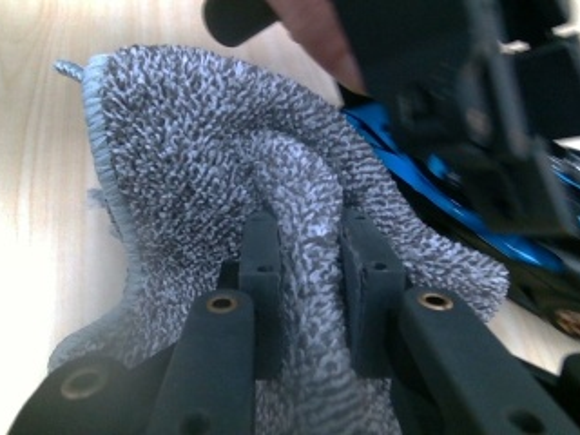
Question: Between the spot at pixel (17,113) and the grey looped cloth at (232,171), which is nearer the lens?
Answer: The grey looped cloth at (232,171).

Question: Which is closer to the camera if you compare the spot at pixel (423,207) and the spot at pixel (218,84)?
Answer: The spot at pixel (218,84).

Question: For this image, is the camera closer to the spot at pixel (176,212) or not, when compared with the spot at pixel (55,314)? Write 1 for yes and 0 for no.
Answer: 1

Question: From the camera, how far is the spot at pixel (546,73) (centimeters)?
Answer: 14.3 cm.

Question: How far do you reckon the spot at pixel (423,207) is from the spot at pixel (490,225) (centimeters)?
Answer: 2.6 cm.

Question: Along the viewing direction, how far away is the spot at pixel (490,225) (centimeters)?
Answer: 13.1 cm.

